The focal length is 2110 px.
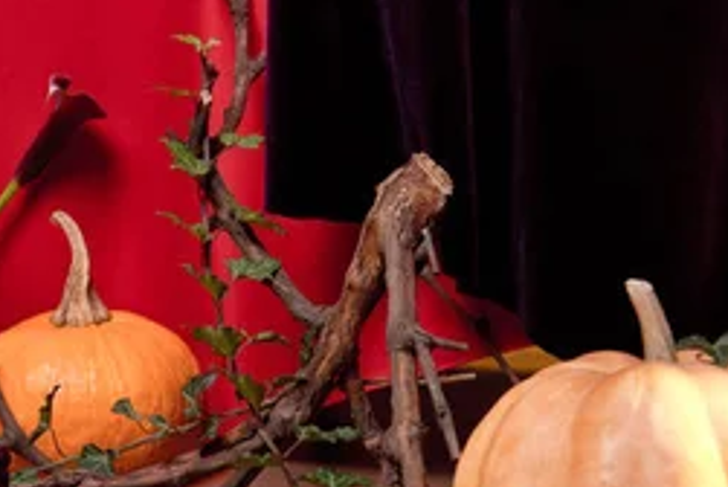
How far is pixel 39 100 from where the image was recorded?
5.87 ft

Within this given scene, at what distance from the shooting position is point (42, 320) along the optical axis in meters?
1.68

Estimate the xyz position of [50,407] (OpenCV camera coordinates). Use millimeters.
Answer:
(-224, 117, 1495)

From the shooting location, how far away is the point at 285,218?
1.70 meters

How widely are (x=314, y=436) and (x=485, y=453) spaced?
0.22m

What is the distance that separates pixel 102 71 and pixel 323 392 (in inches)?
18.1

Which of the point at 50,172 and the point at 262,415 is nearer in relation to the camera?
the point at 262,415

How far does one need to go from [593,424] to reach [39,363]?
0.60 m

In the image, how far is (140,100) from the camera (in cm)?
178

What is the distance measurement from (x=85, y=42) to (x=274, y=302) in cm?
29

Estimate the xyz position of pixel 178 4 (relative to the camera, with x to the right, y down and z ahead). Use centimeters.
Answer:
(-16, -20, 177)

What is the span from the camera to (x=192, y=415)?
1.61 m

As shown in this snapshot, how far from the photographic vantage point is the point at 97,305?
1.67 meters

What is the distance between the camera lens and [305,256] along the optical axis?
1.72 meters

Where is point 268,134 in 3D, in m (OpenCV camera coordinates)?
(-0.08, -0.09, 1.65)

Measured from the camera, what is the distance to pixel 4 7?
1785 millimetres

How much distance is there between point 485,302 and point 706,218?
24cm

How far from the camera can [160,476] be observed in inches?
57.9

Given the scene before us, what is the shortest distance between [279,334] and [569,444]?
0.54m
